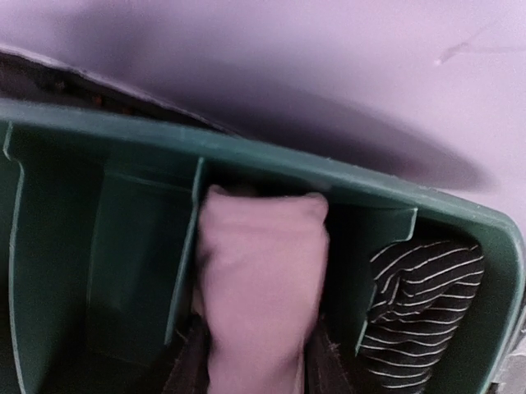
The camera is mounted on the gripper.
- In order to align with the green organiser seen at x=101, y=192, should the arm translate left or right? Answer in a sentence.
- That's left.
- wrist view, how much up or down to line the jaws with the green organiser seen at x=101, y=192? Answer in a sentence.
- Moving 3.3 cm up aligns it.
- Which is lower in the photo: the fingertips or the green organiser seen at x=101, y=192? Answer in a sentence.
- The fingertips are lower in the photo.
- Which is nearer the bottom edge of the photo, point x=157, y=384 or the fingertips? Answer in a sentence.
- Point x=157, y=384 is nearer the bottom of the photo than the fingertips.
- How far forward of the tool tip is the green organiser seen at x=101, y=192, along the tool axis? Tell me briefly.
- 5.7 cm more.
